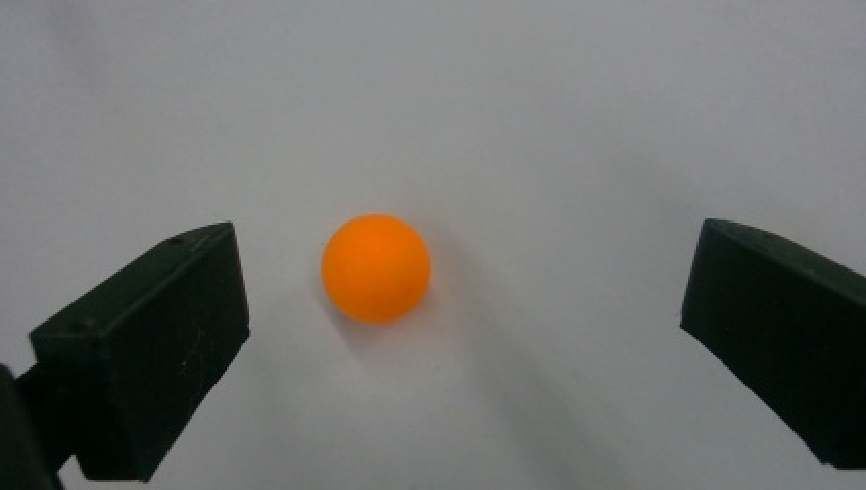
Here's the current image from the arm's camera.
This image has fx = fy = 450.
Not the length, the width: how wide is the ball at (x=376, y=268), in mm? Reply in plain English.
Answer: That'd be about 38 millimeters.
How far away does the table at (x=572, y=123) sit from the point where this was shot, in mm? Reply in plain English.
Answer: 211 millimeters or so.
